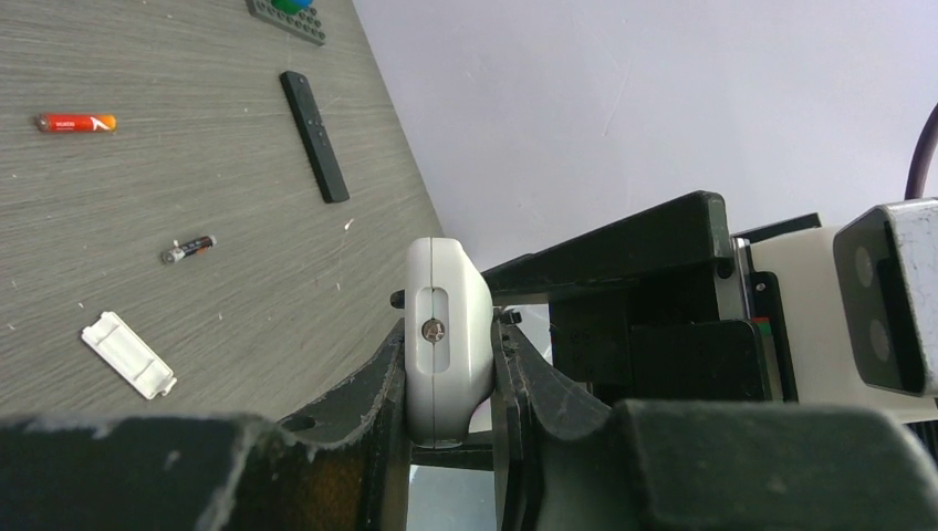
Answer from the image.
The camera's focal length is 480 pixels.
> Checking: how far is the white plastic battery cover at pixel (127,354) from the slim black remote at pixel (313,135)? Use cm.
About 31.3 centimeters.
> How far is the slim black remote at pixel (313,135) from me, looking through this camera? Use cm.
About 52.8 centimeters.
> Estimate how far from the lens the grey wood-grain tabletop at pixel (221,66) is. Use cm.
About 44.0 centimeters.
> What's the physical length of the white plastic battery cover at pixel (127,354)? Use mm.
About 61 millimeters.
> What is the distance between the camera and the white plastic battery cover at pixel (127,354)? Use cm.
About 29.0 centimeters.
